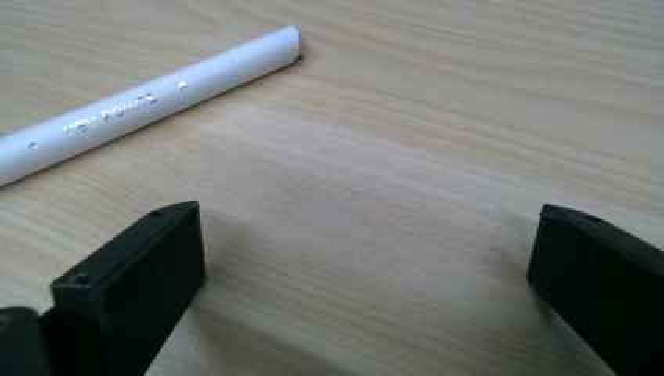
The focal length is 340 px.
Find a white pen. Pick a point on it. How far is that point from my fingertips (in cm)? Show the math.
Where the fingertips would meet: at (358, 207), depth ~ 11.2 cm
White pen: at (68, 135), depth ~ 10.8 cm
Forward = object depth - fingertip depth = 10.8 - 11.2 = -0.4 cm
Right of the fingertips ~ -9.3 cm
Down from the fingertips ~ -2.3 cm
Straight-line distance = sqrt(forward**2 + right**2 + down**2) = sqrt((-0.4)**2 + (-9.3)**2 + (-2.3)**2) = 9.6 cm
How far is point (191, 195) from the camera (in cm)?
10.9
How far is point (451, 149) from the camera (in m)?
0.12
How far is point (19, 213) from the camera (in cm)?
10.6
